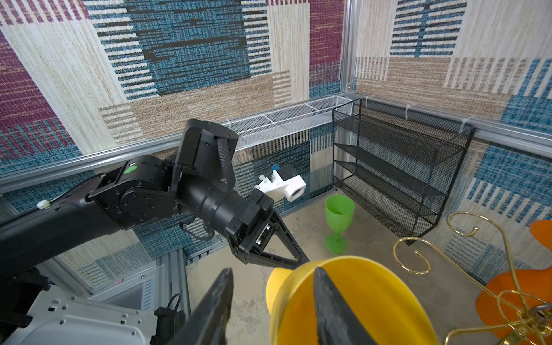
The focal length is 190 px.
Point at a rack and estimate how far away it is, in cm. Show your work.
Position in the image: (409, 173)
Opposite edges: (333, 154), (452, 185)
Apparent span = √((452 − 333)² + (185 − 154)²) = 123 px
Real span ≈ 42.9 cm
Depth = focal length × real span / apparent span = 190 × 42.9 / 123 = 66.3 cm
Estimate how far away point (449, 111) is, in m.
0.484
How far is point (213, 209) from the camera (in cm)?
24.6
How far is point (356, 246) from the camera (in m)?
0.650
